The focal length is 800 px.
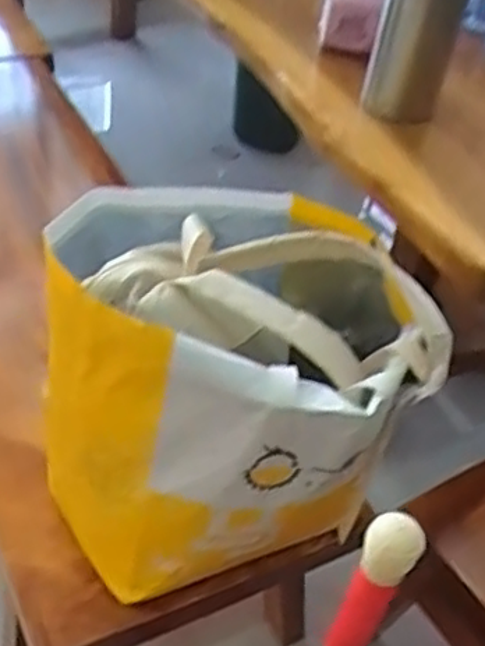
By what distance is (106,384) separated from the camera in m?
0.690

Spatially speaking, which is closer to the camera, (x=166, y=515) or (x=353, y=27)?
(x=166, y=515)

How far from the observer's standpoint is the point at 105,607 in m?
0.791

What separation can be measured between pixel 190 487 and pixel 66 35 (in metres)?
2.296

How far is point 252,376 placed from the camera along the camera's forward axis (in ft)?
2.162

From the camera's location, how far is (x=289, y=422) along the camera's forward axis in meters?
0.669

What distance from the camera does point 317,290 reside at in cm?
87.6

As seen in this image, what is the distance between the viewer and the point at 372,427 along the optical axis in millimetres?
697

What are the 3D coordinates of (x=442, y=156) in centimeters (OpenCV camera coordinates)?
(23.7, -19.7, 97.1)

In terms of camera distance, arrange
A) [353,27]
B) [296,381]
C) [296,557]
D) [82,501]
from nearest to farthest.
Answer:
[296,381] < [82,501] < [296,557] < [353,27]

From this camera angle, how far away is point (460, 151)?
992 millimetres

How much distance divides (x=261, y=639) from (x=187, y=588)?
0.501 m

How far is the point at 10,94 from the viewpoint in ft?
5.847

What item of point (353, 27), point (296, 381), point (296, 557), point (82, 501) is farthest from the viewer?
point (353, 27)

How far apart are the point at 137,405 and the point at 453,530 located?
44.4 centimetres

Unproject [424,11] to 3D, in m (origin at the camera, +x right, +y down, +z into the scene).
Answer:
(0.197, -0.338, 0.888)

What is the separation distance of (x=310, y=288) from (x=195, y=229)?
0.646 ft

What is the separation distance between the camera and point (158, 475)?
704 millimetres

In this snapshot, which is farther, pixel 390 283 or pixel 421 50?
pixel 421 50

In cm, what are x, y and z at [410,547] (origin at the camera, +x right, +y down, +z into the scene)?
(9.4, 12.6, 45.7)

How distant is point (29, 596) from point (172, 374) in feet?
1.004

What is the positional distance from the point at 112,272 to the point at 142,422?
5.22 inches

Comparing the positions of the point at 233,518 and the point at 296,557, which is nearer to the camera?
the point at 233,518
